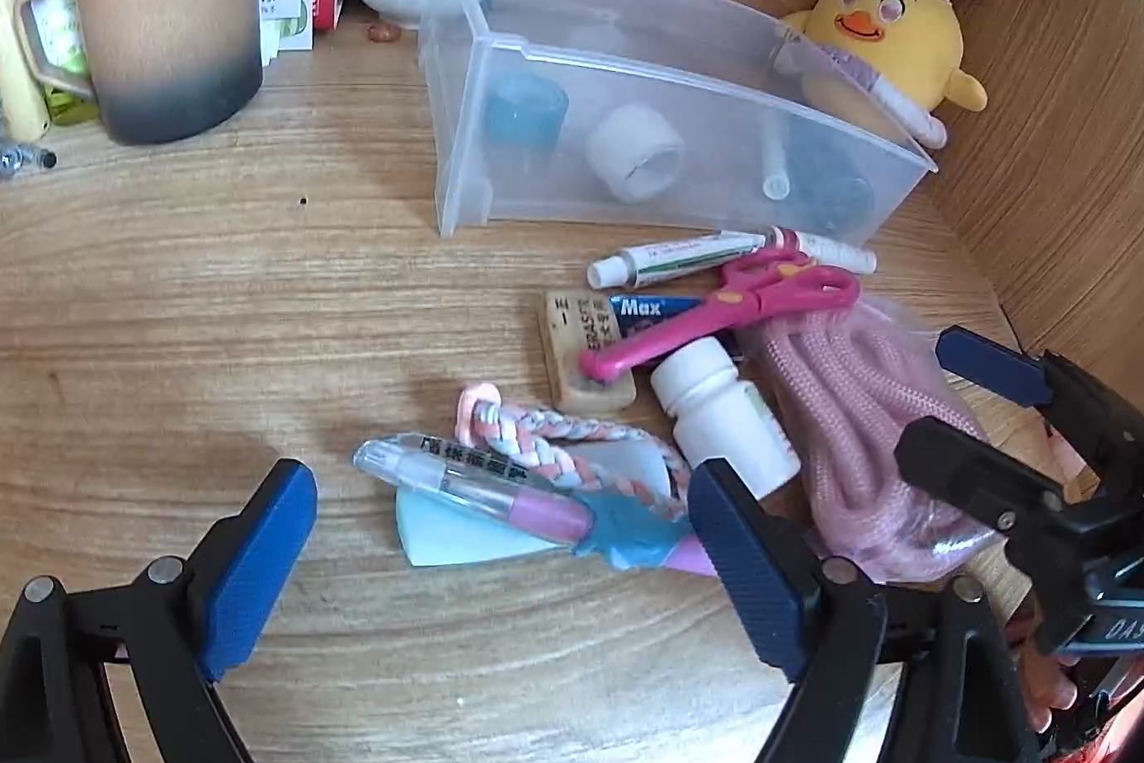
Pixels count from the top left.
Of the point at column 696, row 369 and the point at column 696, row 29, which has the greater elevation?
point at column 696, row 29
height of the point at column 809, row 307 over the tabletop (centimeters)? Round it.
3
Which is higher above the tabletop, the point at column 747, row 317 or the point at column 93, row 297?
point at column 747, row 317
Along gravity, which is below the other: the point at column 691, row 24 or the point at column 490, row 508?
point at column 490, row 508
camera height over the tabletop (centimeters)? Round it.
13
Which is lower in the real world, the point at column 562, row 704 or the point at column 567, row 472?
point at column 562, row 704
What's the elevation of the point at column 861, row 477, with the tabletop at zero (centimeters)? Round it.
4
